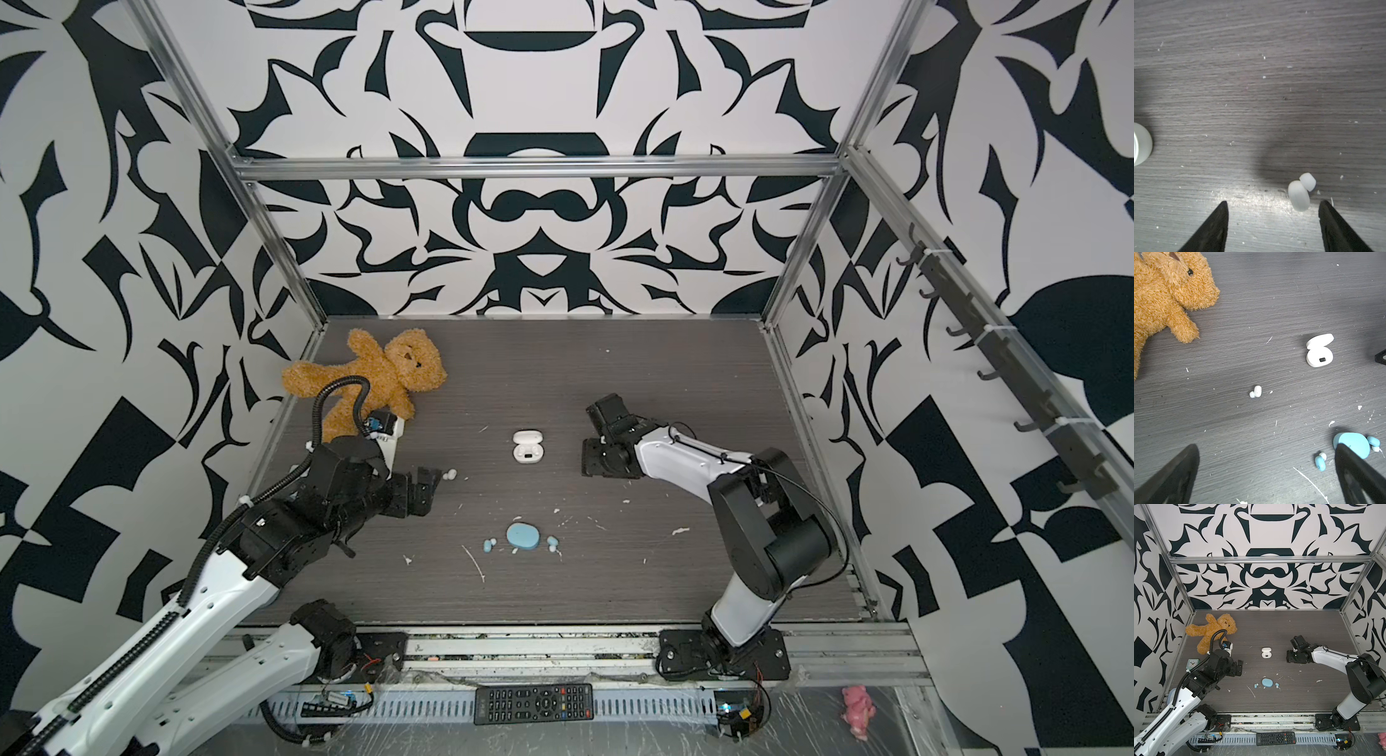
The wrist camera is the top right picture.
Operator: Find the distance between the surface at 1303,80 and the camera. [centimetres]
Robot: Approximately 11 centimetres
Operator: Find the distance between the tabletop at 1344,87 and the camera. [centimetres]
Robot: Approximately 10 centimetres
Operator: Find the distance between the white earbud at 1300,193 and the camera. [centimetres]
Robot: Approximately 10 centimetres
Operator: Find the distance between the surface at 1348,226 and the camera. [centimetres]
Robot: Approximately 7 centimetres
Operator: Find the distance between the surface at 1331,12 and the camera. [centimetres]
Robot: Approximately 10 centimetres
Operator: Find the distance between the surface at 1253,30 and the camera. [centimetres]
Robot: Approximately 12 centimetres
